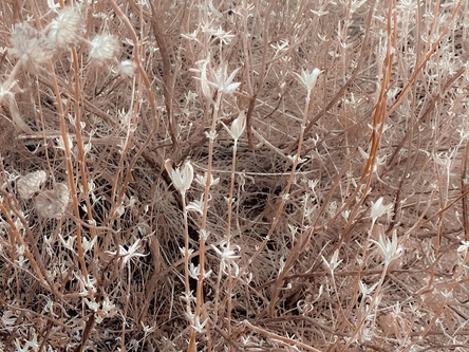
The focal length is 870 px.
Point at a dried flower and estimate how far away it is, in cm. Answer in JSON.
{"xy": [181, 176], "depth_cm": 49.0}
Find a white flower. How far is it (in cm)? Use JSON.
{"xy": [66, 29], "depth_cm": 41.2}
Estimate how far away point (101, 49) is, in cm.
43.0
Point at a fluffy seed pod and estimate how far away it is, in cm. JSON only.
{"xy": [53, 202], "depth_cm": 51.8}
